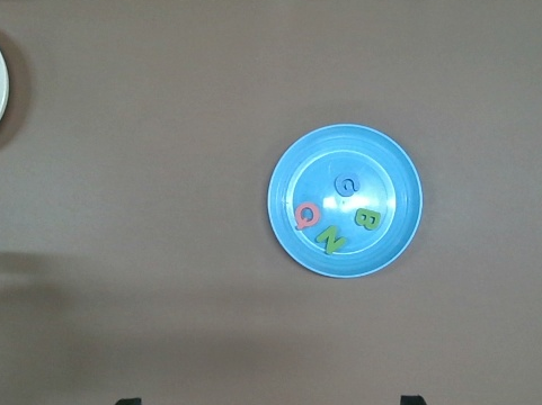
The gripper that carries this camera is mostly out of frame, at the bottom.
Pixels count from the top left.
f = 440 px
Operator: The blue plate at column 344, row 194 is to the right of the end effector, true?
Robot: yes
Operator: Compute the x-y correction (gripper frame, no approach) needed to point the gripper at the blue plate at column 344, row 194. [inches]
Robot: right: 2.9 inches, then up: 3.1 inches
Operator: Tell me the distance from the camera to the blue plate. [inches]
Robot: 22.8 inches
